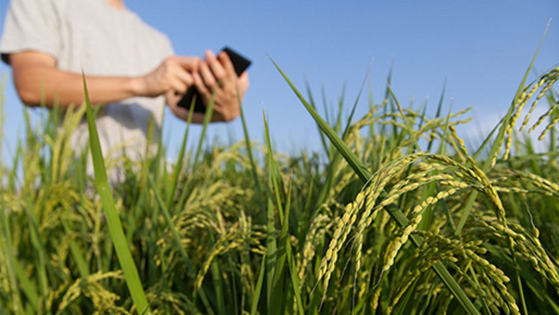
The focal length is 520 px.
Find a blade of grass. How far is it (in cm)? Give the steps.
Position in the image: (114, 215)
Opposite edges: (82, 73), (142, 313)
Size in pixels = √((142 - 82)² + (313 - 73)²) = 247 px
Real size ≈ 21.6 cm
Distance = focal length · real size / size in pixels = 520 · 21.6 / 247 = 45.5 cm
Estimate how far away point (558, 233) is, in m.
0.510
